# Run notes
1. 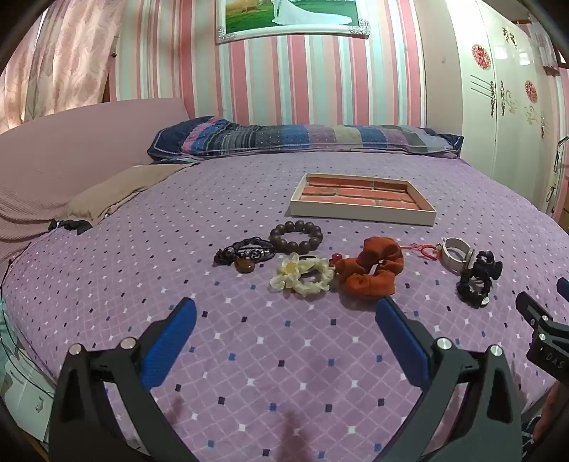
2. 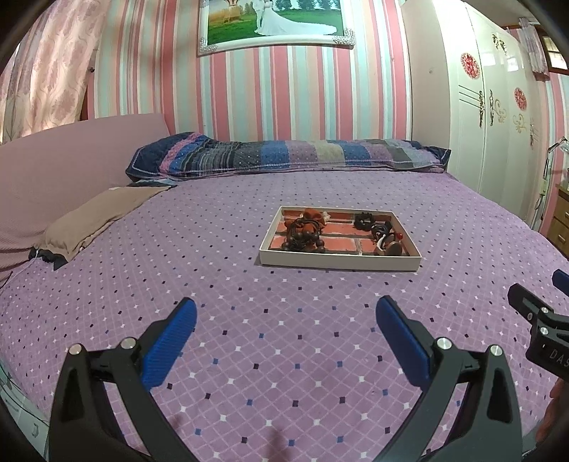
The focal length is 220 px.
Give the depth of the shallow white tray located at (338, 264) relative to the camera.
40.9 cm
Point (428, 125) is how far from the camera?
132.0 cm
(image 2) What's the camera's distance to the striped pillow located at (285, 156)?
120.3 cm
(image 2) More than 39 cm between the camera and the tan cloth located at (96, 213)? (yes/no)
yes
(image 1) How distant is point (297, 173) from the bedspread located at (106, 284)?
68.5 cm
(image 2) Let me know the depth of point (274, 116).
165.5 cm
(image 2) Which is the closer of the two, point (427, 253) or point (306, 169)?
point (427, 253)
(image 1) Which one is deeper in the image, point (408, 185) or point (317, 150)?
point (317, 150)
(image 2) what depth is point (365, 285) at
36.3 cm
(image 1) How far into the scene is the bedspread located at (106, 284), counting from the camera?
28.3 cm
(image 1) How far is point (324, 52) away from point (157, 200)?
178.7 cm
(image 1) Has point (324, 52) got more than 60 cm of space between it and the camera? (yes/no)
yes
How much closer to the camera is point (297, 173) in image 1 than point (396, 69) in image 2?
58.1 cm
